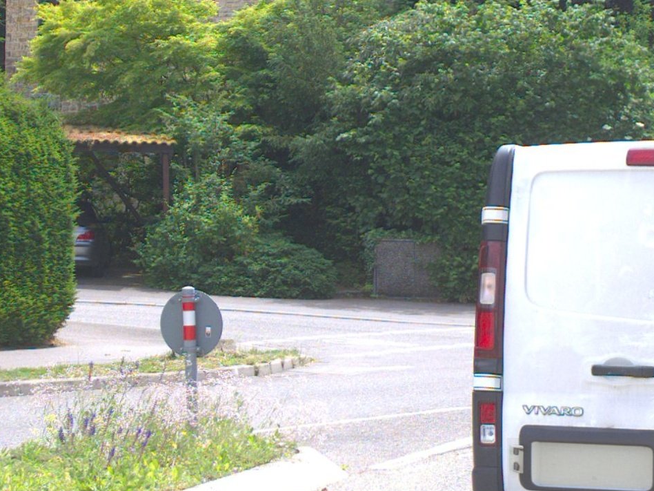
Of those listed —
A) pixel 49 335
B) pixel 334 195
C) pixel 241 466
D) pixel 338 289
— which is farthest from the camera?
pixel 334 195

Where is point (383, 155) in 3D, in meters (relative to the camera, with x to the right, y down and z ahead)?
(1.02, -1.63, 43.03)

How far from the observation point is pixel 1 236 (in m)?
27.6

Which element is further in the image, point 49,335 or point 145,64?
point 145,64

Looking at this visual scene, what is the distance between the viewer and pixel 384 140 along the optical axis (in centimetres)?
4258

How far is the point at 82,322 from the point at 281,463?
49.9 feet

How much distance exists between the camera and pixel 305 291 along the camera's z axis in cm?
4206

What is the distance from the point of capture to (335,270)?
42.3 m

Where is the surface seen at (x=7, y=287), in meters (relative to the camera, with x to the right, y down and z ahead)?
(-3.75, 0.49, 27.62)

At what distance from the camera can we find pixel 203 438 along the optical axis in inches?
552

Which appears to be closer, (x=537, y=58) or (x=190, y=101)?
(x=537, y=58)

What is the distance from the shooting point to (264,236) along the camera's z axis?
42.6 m

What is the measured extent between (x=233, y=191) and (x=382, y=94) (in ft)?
10.7

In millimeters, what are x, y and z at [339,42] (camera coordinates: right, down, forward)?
(241, -3753, 44159)

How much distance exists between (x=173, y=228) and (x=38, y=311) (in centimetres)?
1503

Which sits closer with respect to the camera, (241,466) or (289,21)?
(241,466)

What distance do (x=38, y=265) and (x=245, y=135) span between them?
54.3ft

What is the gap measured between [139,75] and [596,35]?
29.7 ft

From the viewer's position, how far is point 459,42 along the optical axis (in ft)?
140

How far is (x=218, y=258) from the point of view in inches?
1673

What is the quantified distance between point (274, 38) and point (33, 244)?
60.7 feet

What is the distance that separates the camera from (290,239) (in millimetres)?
42922

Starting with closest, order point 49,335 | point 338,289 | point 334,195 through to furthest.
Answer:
point 49,335 → point 338,289 → point 334,195
